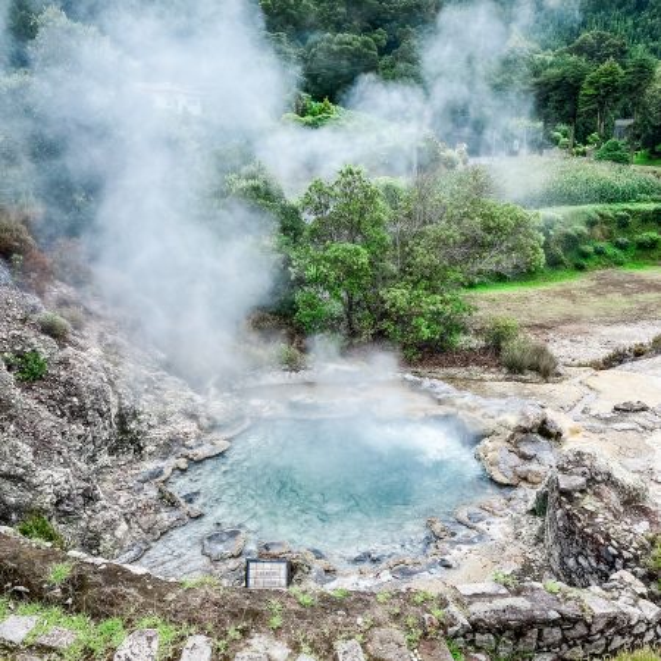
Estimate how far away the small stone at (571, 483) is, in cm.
684.0
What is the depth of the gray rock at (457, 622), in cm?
480.9
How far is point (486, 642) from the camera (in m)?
4.812
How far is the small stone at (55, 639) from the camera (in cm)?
443.0
